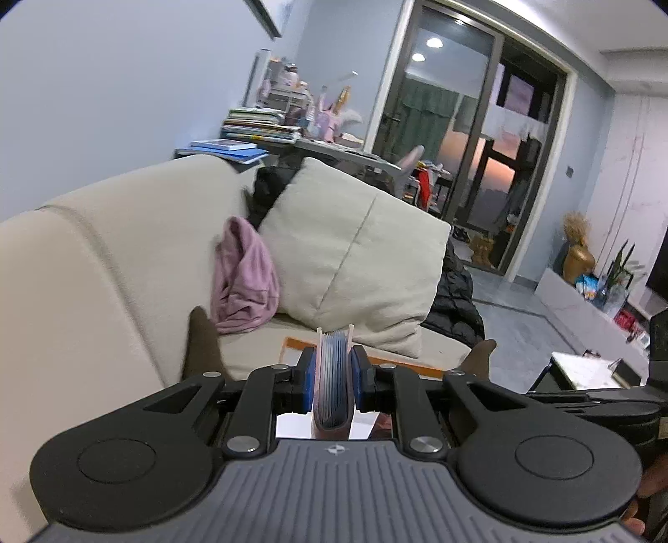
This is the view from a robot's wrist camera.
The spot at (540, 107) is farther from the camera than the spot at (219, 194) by 1.75 m.
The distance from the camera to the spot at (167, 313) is 0.43 m.
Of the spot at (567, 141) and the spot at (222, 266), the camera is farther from the spot at (567, 141).
